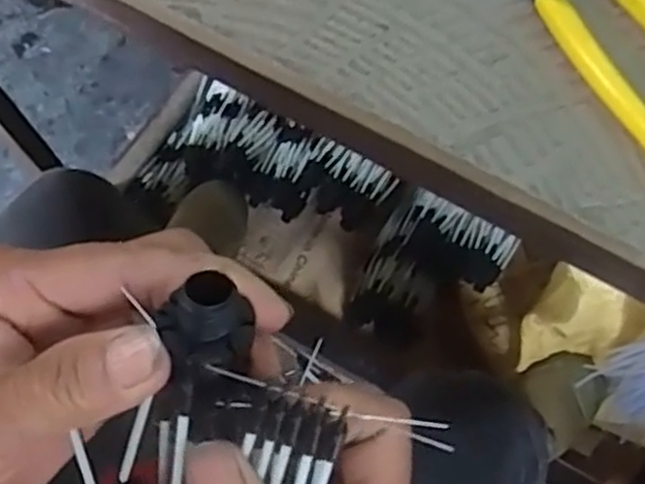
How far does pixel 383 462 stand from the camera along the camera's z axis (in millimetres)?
214

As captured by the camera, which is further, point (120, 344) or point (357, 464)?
point (357, 464)

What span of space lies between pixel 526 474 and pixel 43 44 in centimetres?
114.9

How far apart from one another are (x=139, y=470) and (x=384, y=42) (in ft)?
0.642

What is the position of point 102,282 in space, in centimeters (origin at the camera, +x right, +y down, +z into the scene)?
(-5.6, 1.1, 20.4)

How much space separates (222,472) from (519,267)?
30.64 inches

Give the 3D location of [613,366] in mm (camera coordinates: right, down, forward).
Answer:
(303, 129, 779)

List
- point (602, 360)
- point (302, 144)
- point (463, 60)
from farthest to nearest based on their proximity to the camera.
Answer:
point (302, 144), point (602, 360), point (463, 60)

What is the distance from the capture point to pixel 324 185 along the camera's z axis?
941 mm

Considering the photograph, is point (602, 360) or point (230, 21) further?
point (602, 360)

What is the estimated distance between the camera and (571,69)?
12.46 inches

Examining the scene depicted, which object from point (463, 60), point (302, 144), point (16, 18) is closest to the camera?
point (463, 60)

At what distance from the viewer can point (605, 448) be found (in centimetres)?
97.0

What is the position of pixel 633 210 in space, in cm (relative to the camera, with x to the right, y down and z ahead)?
(12.0, -1.2, 29.2)

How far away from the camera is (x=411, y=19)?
0.330 m

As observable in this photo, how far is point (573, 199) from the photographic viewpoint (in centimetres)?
29.4

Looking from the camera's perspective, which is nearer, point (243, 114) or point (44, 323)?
point (44, 323)

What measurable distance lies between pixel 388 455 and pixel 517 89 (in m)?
0.170

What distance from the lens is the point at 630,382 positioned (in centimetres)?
75.8

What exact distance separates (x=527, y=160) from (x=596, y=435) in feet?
2.534

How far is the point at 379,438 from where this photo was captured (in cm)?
21.6

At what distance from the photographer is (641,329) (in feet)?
2.563
